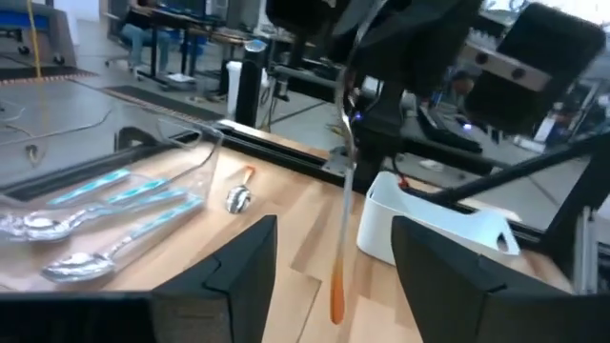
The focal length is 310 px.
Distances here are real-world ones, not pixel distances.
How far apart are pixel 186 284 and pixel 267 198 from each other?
0.455 meters

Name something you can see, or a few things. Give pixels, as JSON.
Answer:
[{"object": "orange-handled spoon", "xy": [337, 293]}]

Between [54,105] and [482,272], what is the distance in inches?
149.36

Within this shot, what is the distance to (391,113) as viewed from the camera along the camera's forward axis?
557 mm

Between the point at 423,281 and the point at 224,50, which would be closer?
the point at 423,281

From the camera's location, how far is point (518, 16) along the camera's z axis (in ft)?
0.524

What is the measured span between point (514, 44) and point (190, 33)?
474.6 cm

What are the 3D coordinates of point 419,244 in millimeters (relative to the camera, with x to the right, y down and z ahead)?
(30, 19, 84)

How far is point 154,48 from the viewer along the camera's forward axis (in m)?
4.150

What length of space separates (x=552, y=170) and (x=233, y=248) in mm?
609

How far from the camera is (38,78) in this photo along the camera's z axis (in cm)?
340.1

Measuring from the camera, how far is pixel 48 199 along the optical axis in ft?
1.202

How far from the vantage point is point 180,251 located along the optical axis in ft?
1.161

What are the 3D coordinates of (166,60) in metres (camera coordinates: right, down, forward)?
(-2.011, -1.619, 4.361)

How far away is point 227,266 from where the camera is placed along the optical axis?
6.8cm

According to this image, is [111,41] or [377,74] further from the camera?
[111,41]

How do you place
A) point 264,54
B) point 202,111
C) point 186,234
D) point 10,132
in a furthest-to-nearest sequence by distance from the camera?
point 202,111
point 10,132
point 264,54
point 186,234

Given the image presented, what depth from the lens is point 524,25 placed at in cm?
16.0
